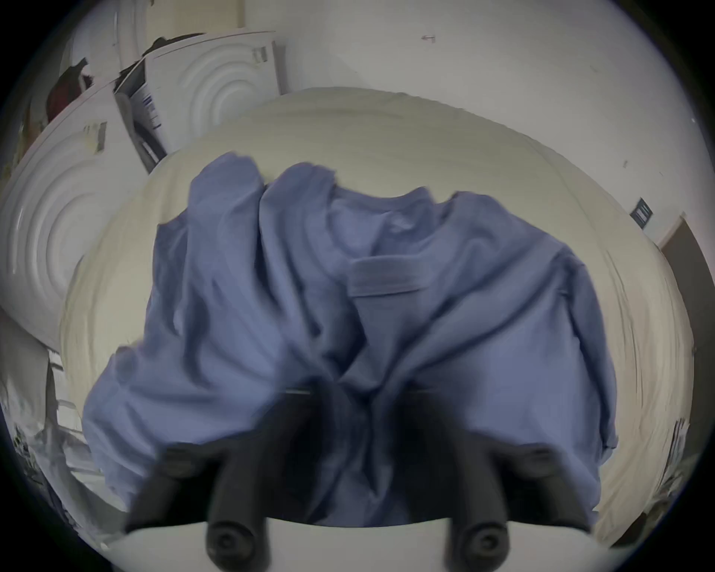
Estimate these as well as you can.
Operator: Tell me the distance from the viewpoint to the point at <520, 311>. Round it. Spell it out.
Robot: Six inches
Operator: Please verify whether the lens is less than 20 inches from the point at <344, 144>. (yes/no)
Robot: Yes
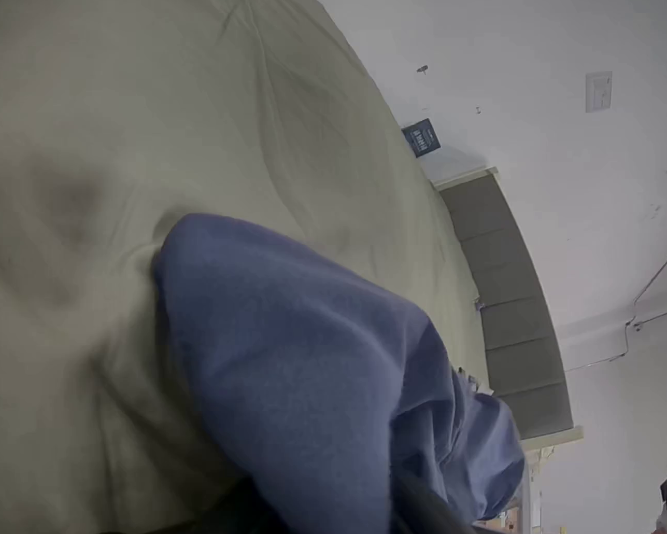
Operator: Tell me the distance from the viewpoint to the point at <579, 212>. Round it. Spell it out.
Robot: Fifty-nine inches
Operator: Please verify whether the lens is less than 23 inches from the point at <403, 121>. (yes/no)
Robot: No
